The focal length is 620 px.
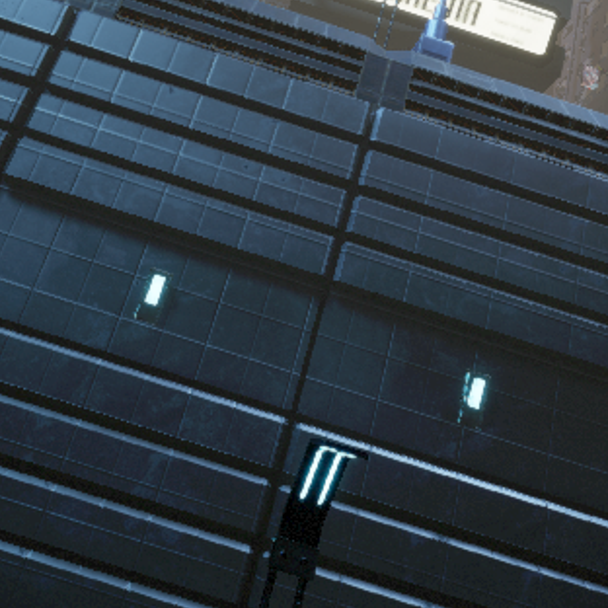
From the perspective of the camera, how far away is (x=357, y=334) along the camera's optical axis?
11.0 m

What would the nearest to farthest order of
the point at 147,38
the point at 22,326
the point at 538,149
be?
1. the point at 22,326
2. the point at 147,38
3. the point at 538,149

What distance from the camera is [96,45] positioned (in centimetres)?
1072

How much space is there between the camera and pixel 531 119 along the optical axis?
12.7 m

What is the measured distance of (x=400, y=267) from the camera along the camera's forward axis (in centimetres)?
1113

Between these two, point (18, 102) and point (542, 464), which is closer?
point (18, 102)

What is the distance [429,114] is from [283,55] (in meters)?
3.23

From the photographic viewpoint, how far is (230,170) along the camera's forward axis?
35.5 feet

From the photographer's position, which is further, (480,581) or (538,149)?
(538,149)

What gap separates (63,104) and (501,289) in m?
8.55

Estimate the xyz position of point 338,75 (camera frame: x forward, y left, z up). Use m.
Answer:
(12.03, -0.67, 4.62)

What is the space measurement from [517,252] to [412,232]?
1966 millimetres

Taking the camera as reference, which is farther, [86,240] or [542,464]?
[542,464]

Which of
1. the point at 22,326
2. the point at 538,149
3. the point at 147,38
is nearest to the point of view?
the point at 22,326

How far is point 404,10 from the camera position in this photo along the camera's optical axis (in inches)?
984

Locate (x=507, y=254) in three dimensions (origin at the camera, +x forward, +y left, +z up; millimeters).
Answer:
(11561, -3627, 981)

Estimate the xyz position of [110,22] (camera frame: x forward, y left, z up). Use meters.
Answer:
(10.84, 3.66, 5.32)

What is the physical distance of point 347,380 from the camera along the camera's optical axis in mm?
10852

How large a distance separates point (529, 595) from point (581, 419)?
292 cm

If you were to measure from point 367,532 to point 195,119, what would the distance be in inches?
291

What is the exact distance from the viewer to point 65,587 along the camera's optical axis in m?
9.37

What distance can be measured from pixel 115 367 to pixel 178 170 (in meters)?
3.49

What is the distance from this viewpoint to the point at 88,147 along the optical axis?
34.1 ft
